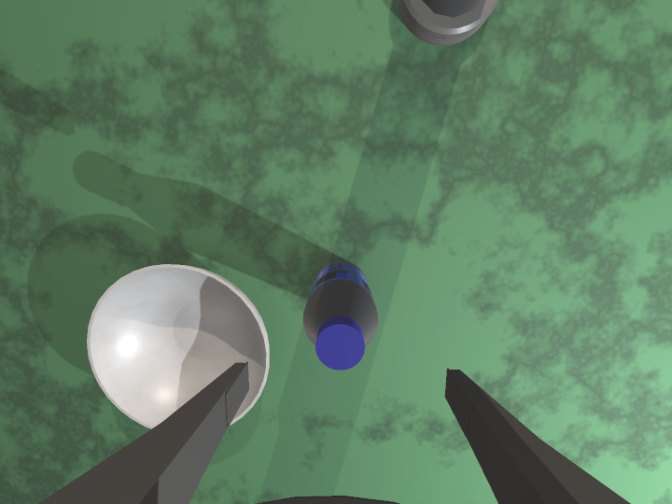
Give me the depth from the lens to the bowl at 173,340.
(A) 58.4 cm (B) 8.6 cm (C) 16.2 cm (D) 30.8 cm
(D) 30.8 cm
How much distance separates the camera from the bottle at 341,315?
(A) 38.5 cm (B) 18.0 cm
(B) 18.0 cm
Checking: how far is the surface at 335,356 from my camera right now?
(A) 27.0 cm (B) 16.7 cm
(B) 16.7 cm
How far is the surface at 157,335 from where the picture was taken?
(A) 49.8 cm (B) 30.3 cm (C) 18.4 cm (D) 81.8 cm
(B) 30.3 cm
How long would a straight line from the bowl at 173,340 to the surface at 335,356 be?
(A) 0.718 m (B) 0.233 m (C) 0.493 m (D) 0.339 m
(B) 0.233 m
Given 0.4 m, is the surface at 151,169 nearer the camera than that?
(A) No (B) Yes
(B) Yes
